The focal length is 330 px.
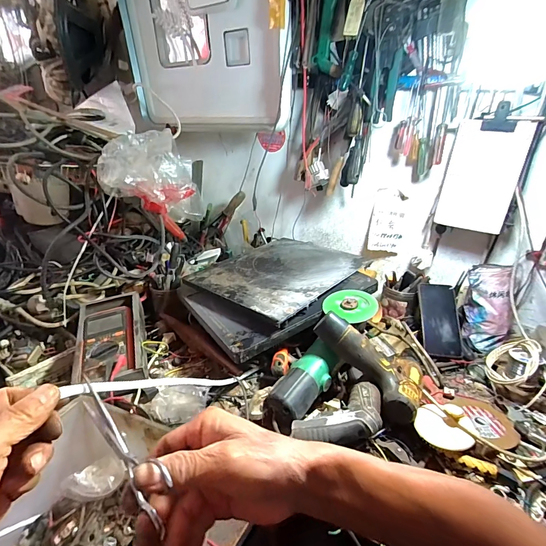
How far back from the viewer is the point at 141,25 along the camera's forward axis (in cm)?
86.2

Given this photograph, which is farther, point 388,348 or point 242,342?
point 388,348

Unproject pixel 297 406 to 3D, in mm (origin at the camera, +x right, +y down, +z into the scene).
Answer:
(35, 194, 469)

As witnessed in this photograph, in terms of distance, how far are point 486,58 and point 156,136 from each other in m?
0.78

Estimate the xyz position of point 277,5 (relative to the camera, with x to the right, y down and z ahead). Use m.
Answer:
(0.008, -0.535, 0.658)

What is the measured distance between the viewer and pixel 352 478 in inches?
10.21

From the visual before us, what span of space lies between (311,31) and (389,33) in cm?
15.3

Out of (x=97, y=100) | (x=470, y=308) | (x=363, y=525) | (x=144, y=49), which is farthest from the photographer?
(x=97, y=100)

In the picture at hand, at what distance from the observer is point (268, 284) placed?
0.65 meters

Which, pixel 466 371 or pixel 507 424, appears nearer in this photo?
pixel 507 424

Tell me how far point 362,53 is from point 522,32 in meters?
0.39

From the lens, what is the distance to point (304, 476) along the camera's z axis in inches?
9.59

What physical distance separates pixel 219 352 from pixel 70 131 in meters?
0.66

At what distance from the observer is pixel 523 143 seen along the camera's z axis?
65.9 cm

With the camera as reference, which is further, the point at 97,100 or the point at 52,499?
the point at 97,100

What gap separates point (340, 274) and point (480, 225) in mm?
396

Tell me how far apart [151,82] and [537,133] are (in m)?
0.94

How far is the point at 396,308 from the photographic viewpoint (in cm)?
77.9

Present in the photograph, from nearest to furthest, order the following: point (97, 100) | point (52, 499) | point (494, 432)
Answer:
point (52, 499)
point (494, 432)
point (97, 100)

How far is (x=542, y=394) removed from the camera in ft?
1.86

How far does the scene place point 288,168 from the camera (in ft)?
2.90

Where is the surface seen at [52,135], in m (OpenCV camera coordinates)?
(-0.525, -0.327, 0.787)

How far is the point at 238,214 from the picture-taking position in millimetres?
989
